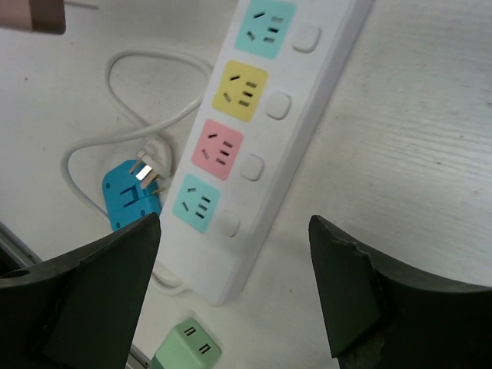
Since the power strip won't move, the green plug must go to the right in the image to meet it.
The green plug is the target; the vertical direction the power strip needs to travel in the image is down.
